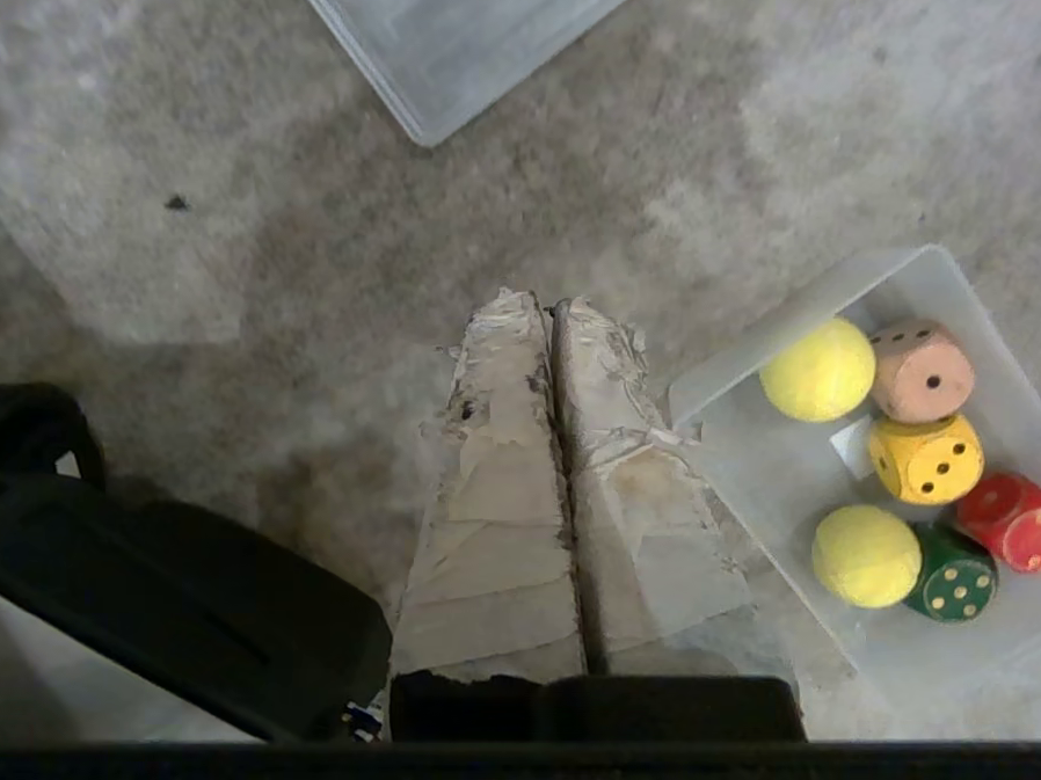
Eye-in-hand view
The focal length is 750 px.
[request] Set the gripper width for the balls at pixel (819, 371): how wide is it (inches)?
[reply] 2.5 inches
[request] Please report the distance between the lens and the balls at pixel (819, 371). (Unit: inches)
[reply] 16.7 inches
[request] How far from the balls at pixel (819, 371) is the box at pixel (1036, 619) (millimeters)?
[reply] 223 millimeters
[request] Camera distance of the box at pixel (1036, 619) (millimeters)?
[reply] 460 millimeters
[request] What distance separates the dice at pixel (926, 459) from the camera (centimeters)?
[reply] 44.2 centimeters
